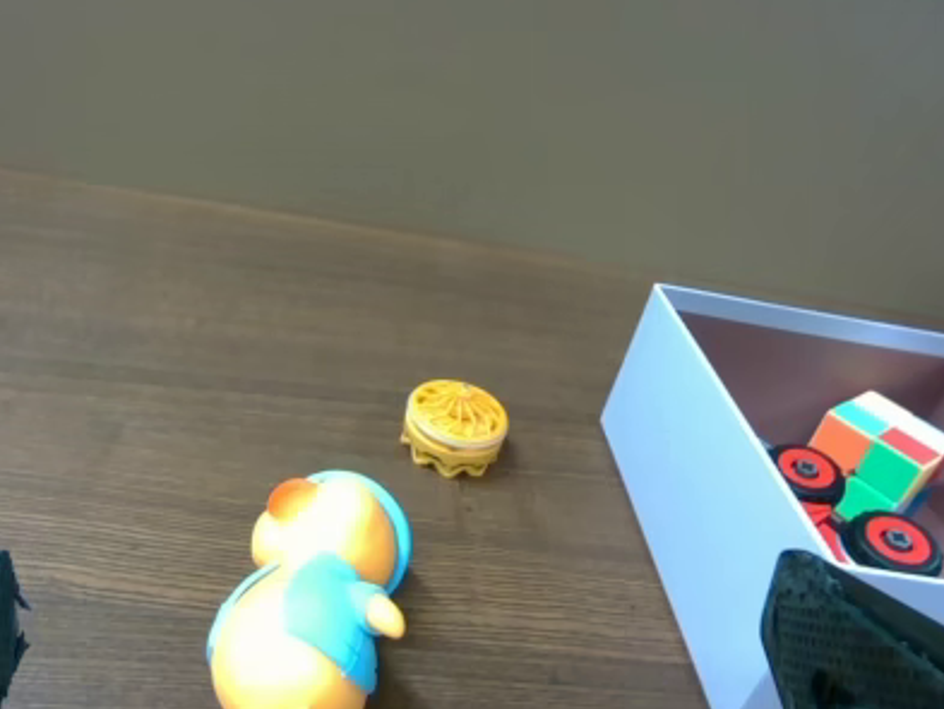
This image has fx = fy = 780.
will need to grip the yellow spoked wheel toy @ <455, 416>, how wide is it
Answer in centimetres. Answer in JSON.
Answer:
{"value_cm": 4.8}
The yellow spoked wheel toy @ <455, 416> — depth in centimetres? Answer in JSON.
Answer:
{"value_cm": 38.4}
